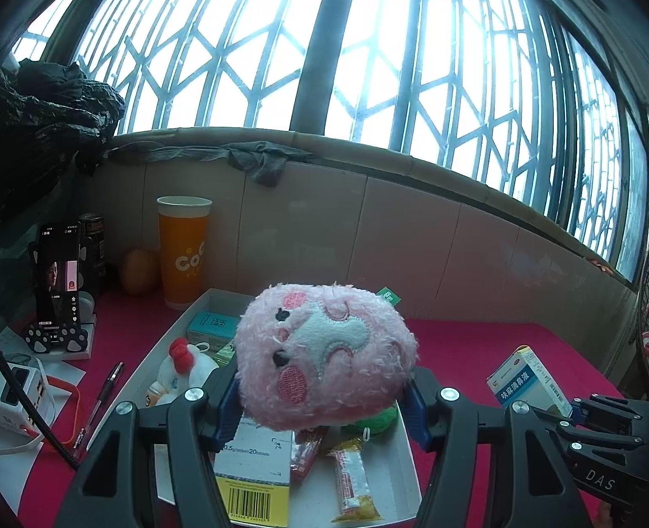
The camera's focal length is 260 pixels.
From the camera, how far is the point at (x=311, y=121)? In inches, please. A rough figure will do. 19 inches.
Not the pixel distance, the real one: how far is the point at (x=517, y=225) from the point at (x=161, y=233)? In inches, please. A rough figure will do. 27 inches.
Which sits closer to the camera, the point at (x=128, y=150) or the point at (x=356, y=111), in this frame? The point at (x=128, y=150).
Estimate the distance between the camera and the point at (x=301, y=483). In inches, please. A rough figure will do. 6 inches.
